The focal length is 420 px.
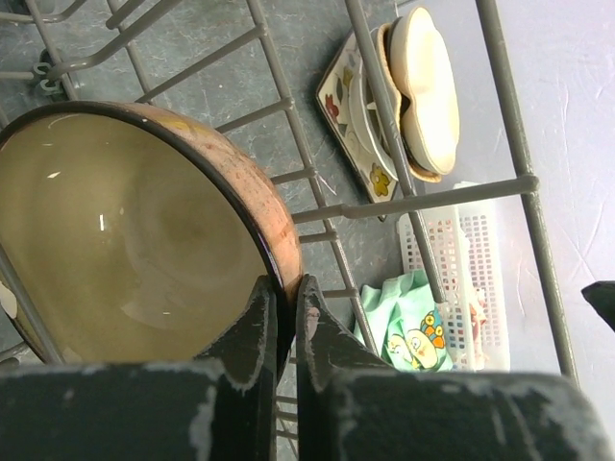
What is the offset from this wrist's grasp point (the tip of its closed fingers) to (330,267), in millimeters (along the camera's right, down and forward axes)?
(33, 24, 340)

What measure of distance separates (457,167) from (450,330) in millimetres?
350

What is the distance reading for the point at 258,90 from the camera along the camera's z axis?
1.347ft

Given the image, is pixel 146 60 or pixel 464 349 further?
pixel 464 349

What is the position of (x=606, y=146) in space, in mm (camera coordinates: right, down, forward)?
(484, -136, 684)

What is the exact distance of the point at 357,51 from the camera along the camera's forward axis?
1.861 feet

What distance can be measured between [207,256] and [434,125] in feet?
1.365

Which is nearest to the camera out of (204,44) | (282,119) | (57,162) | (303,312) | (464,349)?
(303,312)

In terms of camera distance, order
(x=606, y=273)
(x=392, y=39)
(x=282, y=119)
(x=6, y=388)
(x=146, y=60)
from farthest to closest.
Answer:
(x=606, y=273) > (x=392, y=39) > (x=282, y=119) > (x=146, y=60) > (x=6, y=388)

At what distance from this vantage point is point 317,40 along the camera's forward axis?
1.700ft

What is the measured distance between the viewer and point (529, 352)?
79.7 centimetres

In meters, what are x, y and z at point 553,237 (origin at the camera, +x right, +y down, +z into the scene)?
(0.435, 0.013, 0.745)

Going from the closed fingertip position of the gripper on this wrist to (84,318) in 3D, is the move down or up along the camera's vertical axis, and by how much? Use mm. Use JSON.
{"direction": "down", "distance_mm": 22}

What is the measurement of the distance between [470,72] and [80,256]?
2.537 feet

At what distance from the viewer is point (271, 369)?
0.070 m

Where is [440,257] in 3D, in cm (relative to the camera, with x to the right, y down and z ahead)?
(19.2, 4.0, 60.9)

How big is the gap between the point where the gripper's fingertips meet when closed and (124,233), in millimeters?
91

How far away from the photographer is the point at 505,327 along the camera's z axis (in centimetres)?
78.8

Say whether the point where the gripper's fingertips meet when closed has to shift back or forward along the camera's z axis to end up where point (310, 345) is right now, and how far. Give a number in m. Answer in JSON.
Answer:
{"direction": "back", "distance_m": 0.065}

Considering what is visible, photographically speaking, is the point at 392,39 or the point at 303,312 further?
the point at 392,39

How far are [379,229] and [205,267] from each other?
0.447 metres

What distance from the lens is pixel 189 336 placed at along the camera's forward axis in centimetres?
19.2

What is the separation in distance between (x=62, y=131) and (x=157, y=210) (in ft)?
0.167

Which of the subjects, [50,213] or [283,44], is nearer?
[50,213]

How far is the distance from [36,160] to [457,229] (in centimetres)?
52.7

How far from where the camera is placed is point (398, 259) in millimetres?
655

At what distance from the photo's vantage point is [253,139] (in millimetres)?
398
